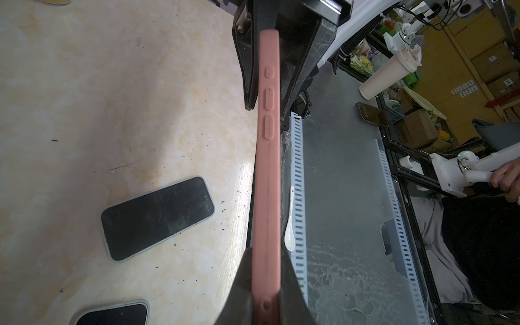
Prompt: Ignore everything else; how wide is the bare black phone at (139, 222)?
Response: The breadth of the bare black phone at (139, 222) is about 7.2 centimeters.

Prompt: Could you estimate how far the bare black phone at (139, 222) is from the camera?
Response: The photo places the bare black phone at (139, 222) at a depth of 26.8 centimeters.

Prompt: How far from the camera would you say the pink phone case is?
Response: In camera coordinates, the pink phone case has a depth of 7.2 centimeters.

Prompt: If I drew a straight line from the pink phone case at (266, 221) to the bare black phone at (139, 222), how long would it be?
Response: In the real scene, the pink phone case at (266, 221) and the bare black phone at (139, 222) are separated by 27.5 centimeters, point to point.

